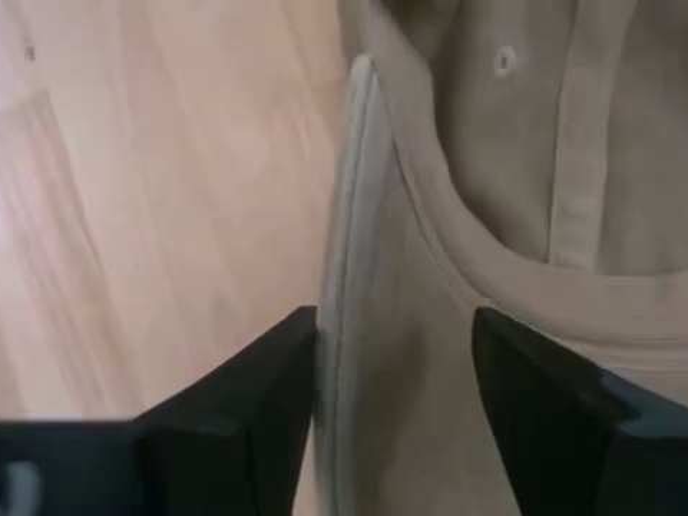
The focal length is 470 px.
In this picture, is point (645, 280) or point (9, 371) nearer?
point (645, 280)

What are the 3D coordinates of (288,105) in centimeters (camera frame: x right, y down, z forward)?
(-1.9, -5.3, 16.3)

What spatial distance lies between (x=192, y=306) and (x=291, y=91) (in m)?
0.08

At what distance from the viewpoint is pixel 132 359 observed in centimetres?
16.8

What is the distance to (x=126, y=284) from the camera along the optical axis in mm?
170

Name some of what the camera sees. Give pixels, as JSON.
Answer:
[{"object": "brim", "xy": [386, 316]}]

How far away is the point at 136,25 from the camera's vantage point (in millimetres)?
174

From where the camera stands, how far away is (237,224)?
0.538ft

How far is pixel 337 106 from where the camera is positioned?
0.16 metres

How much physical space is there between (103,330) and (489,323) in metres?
0.14

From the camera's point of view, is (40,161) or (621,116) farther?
(40,161)

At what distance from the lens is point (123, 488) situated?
0.118 feet

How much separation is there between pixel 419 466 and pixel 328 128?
0.365 feet

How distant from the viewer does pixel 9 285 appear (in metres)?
0.18

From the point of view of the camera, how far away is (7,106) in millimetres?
181

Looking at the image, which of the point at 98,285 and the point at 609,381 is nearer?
the point at 609,381

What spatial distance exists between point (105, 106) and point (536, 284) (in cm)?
16.4

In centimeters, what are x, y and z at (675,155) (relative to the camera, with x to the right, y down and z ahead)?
(9.9, -3.1, 13.6)
